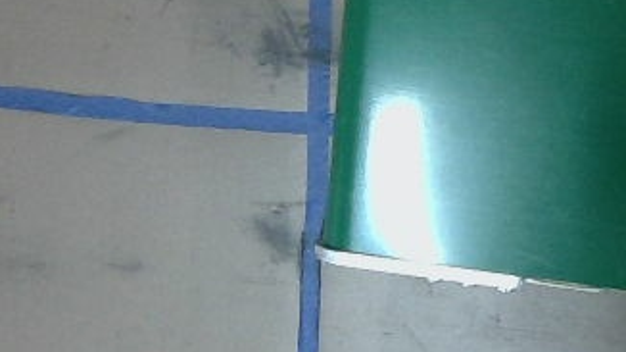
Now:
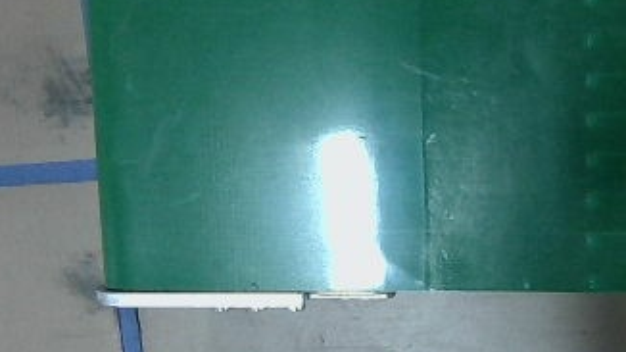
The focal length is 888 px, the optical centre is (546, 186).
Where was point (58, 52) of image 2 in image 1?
[280, 3]
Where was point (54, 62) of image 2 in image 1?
[275, 12]
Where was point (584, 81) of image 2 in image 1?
out of view
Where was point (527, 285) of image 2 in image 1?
out of view
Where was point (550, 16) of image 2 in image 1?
out of view
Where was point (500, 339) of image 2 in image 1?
out of view
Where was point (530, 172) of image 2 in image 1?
out of view
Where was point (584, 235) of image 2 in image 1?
out of view
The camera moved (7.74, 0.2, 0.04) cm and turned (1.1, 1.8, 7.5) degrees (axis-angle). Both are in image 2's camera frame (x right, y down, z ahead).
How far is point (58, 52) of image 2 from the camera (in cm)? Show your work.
In image 1: (280, 3)
Lens distortion: small
Corrected for the turn = (280, 3) rotated by (-1.1, -1.8, -7.5) degrees = (230, 57)
Shift in x = 230 - 58 = 172 px
Pixels from centre = 230 - 546 = -316 px
Depth = (focal length * move right - pixels from centre * move ahead) / shift = (888 * 7.74 - (-316) * 0.04) / 172 = (6873.12 - (-12.64)) / 172 = 6885.76 / 172 = 40.0 cm
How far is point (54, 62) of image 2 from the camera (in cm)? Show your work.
In image 1: (275, 12)
Lens distortion: small
Corrected for the turn = (275, 12) rotated by (-1.1, -1.8, -7.5) degrees = (226, 67)
Shift in x = 226 - 54 = 172 px
Pixels from centre = 226 - 546 = -320 px
Depth = (focal length * move right - pixels from centre * move ahead) / shift = (888 * 7.74 - (-320) * 0.04) / 172 = (6873.12 - (-12.8)) / 172 = 6885.92 / 172 = 40.0 cm
